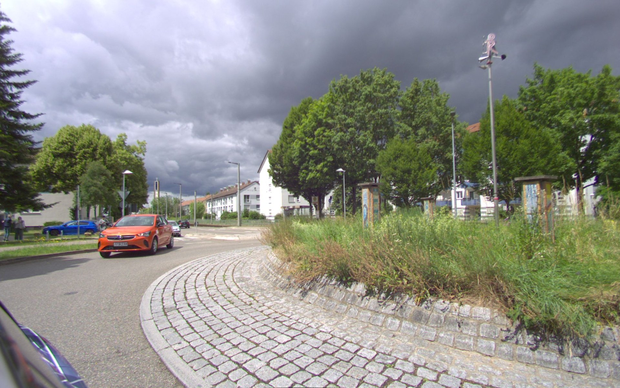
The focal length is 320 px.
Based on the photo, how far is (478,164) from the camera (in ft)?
69.2

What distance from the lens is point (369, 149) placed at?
33.2 metres

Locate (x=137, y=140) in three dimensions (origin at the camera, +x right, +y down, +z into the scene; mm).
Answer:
(-31678, -9581, 60957)

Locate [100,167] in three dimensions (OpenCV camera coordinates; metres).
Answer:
(-24.67, -3.04, 38.76)

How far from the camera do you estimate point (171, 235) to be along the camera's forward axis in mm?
14041

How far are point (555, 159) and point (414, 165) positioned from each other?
791 cm

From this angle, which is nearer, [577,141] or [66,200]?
[577,141]

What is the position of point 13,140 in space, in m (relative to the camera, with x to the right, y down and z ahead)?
(-17.12, -2.98, 18.91)

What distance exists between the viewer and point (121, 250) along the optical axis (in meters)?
11.5

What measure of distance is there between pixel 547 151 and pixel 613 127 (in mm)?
8441

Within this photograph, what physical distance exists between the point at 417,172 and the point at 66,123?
44582mm

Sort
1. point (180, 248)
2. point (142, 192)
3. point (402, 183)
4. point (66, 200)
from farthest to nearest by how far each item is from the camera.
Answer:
point (142, 192), point (66, 200), point (402, 183), point (180, 248)

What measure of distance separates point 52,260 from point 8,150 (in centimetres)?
1627

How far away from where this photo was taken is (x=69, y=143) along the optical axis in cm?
4013

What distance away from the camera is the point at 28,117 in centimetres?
2075

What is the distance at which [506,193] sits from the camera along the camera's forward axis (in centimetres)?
2010

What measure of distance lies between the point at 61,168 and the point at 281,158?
89.6 ft

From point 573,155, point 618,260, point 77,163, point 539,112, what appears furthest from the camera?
point 77,163

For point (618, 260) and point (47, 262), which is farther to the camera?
point (47, 262)

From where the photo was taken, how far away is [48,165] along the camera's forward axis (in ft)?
127

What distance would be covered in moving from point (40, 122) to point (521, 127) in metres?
29.8

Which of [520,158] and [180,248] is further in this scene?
[520,158]

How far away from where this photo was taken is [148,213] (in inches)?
500
